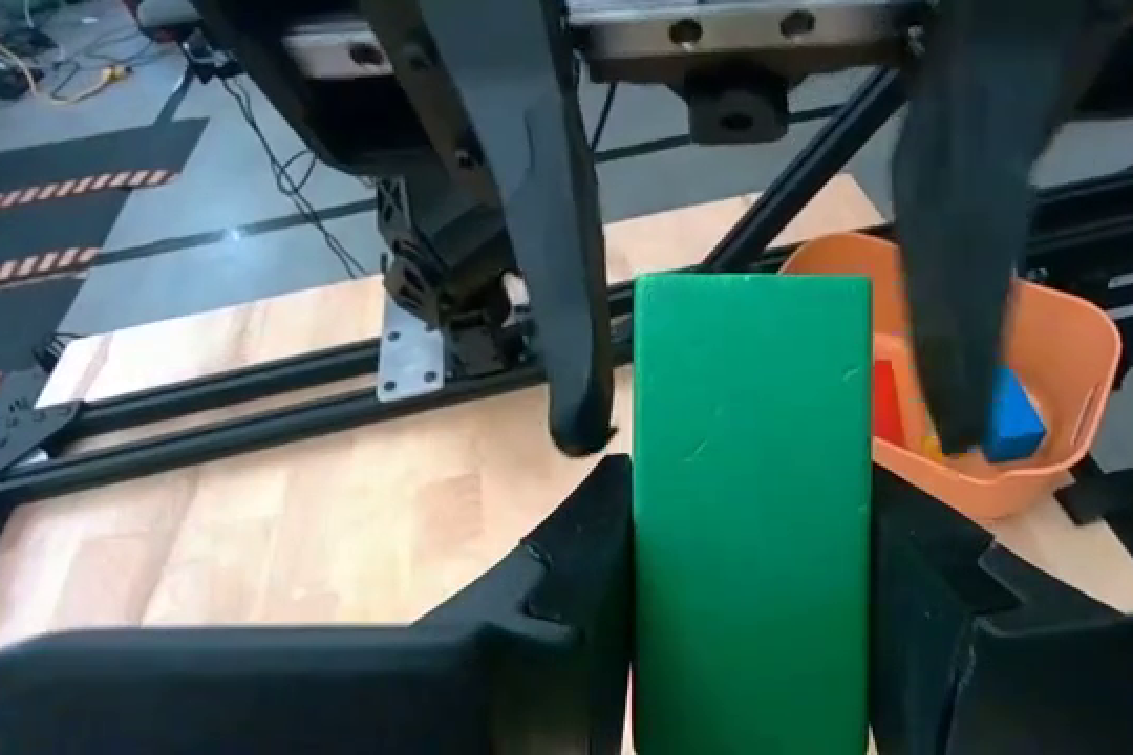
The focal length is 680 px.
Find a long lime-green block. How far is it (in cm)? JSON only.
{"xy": [752, 342], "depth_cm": 8.6}
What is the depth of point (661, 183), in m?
2.094
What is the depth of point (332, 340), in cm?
57.8
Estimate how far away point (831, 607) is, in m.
0.085
